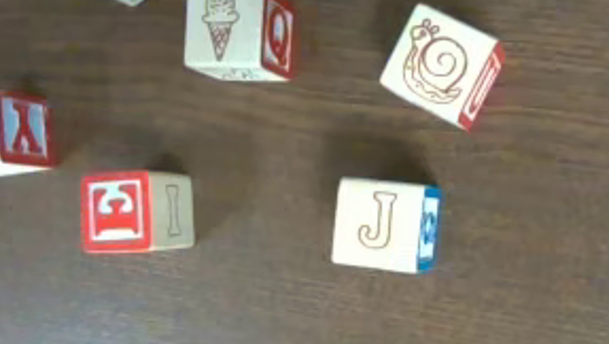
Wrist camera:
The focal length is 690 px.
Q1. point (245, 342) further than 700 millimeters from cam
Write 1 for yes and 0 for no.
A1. 0

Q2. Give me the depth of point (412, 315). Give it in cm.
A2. Estimated at 26 centimeters.

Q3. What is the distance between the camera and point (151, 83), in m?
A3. Estimated at 0.31 meters.

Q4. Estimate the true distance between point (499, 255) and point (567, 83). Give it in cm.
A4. They're about 7 centimeters apart.

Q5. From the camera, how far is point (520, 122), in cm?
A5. Roughly 25 centimeters.

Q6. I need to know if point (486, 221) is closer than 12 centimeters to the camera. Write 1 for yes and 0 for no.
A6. 0

